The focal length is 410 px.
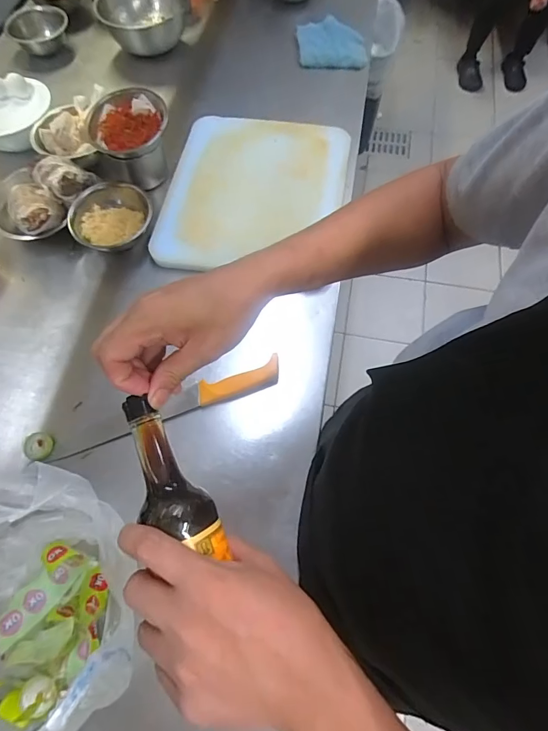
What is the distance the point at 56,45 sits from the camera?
993 millimetres

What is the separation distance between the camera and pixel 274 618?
25.7cm

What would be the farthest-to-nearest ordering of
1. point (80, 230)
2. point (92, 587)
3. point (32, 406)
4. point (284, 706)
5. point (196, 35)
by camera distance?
point (196, 35), point (80, 230), point (32, 406), point (92, 587), point (284, 706)

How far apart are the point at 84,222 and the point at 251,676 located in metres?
0.76

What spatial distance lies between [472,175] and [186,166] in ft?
2.02

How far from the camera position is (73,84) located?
995 millimetres

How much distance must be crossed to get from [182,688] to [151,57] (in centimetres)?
122.2

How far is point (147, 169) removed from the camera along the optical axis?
0.77m

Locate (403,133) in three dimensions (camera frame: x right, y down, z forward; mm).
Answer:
(638, -1159, 1972)

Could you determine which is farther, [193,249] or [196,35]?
[196,35]

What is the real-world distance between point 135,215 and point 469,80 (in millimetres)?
2169

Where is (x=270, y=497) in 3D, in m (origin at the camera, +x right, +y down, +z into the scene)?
(-0.008, 0.192, 0.617)

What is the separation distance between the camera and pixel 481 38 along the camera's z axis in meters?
1.96

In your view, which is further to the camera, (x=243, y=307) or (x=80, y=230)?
(x=80, y=230)

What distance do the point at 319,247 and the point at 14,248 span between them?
2.275 ft

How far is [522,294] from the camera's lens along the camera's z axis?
257 millimetres

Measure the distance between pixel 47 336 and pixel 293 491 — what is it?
500 millimetres

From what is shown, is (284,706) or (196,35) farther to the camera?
(196,35)

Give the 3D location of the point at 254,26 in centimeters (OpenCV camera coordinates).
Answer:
(-5.4, -88.4, 99.6)

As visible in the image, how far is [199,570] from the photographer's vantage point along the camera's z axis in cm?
26.6

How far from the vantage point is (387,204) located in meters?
0.38

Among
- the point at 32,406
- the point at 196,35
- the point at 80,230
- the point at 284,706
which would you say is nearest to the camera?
the point at 284,706

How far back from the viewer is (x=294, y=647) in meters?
0.25
